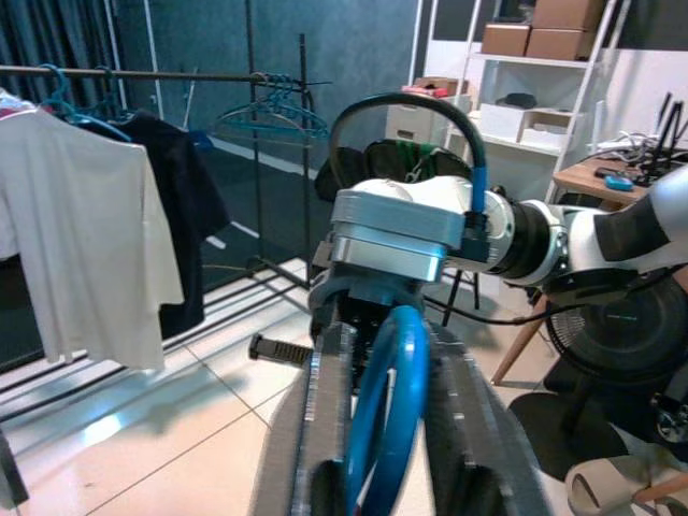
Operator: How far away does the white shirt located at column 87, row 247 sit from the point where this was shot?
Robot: About 105.2 cm.
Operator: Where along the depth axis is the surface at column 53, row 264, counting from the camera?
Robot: About 105.6 cm.
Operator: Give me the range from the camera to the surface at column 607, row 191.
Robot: About 122.9 cm.
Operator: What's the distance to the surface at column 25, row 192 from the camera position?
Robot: About 98.2 cm.
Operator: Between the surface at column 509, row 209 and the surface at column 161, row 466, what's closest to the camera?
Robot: The surface at column 509, row 209.
